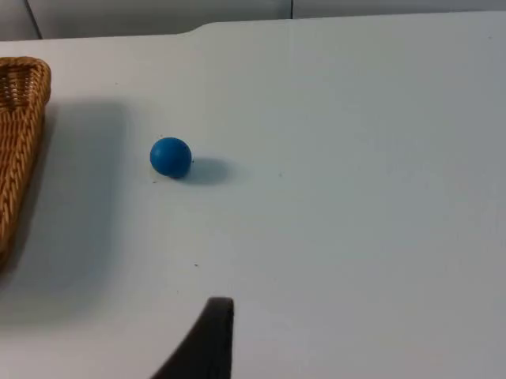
Measure the width of the ball from the image.

about 4.1 cm

